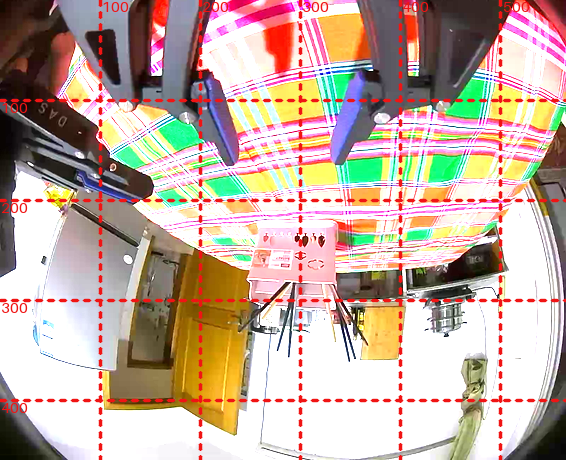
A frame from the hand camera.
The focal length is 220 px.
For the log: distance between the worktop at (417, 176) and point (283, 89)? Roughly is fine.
Approximately 0.2 meters
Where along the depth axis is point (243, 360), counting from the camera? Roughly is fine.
Approximately 1.4 meters
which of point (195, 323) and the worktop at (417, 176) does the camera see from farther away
Point (195, 323)
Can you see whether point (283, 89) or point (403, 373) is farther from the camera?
Point (403, 373)
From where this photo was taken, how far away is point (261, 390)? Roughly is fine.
Approximately 1.5 meters
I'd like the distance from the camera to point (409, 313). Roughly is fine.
Approximately 1.4 meters
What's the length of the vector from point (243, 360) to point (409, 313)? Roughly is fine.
Approximately 1.3 meters
